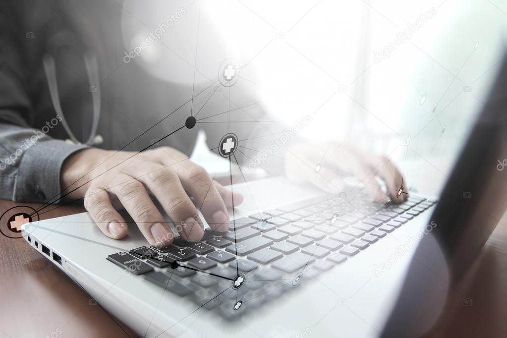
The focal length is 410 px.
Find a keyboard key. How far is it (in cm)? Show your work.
Location: (168, 283)
Edges: (146, 273), (192, 293)
Apparent span = √((192 - 146)² + (293 - 273)²) = 50 px
True span ≈ 3.6 cm
Distance = focal length · true span / apparent span = 410 · 3.6 / 50 = 29.5 cm
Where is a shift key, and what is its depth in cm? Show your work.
Location: (249, 246)
Edges: (226, 251), (272, 241)
Apparent span = √((272 - 226)² + (251 - 241)²) = 47 px
True span ≈ 4.2 cm
Distance = focal length · true span / apparent span = 410 · 4.2 / 47 = 36.6 cm
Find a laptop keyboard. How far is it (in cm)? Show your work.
Location: (269, 251)
Edges: (127, 271), (434, 202)
Apparent span = √((434 - 127)² + (271 - 202)²) = 315 px
True span ≈ 28.1 cm
Distance = focal length · true span / apparent span = 410 · 28.1 / 315 = 36.6 cm
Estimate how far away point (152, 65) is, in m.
0.356
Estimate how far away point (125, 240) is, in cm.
33.9
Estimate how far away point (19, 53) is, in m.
0.319
